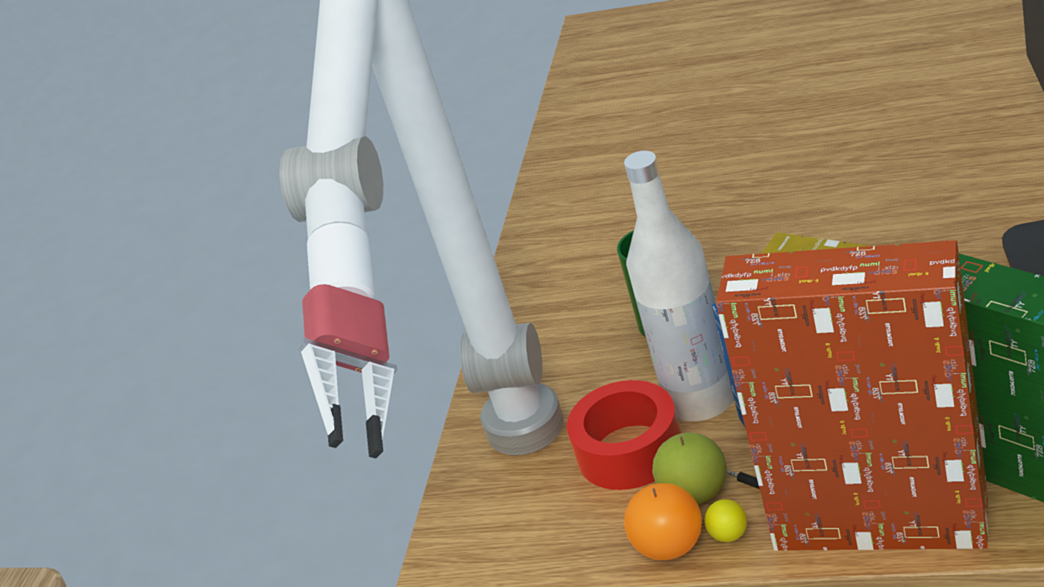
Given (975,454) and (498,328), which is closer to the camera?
(975,454)

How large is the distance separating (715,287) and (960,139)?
370 millimetres

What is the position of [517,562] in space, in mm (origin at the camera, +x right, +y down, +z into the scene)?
(-5, 262, 1577)

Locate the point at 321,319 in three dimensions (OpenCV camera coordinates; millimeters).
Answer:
(-156, 20, 1265)

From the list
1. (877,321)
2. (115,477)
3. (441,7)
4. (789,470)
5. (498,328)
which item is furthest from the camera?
(441,7)

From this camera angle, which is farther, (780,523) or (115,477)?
(115,477)

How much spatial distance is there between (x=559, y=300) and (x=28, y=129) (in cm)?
329.5

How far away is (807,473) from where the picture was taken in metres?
1.432

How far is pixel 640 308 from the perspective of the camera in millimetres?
1611

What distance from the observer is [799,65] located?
2177 millimetres

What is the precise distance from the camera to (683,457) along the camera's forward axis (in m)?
1.541

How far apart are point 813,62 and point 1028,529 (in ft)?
2.936

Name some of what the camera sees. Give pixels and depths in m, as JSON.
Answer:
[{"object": "bottle", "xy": [675, 299], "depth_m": 1.578}, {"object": "ball", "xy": [725, 521], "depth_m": 1.503}]

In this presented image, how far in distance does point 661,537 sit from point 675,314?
227 mm

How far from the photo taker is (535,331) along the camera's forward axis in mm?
1678

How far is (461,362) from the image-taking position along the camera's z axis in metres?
1.648

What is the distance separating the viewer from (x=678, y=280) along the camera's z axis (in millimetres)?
1566

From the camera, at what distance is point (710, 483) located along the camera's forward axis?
1.542m
